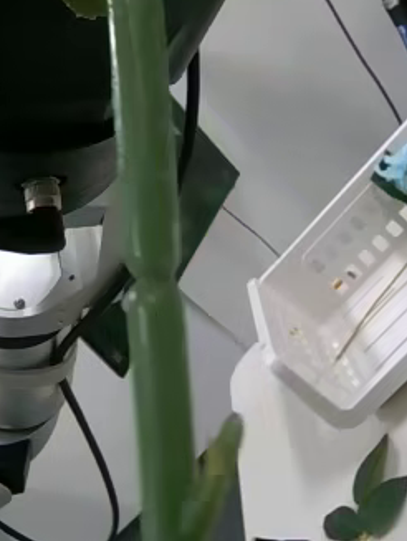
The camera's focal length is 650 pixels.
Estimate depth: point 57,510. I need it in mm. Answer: Roughly 2887 mm from the viewpoint.
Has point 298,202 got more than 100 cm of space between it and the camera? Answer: yes
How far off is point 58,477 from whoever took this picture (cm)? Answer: It's roughly 282.3 cm from the lens.
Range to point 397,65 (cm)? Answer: Estimated at 222.4 cm.
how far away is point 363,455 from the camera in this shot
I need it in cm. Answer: I'd say 62.1 cm.
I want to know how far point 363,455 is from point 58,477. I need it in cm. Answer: Estimated: 243.9 cm.
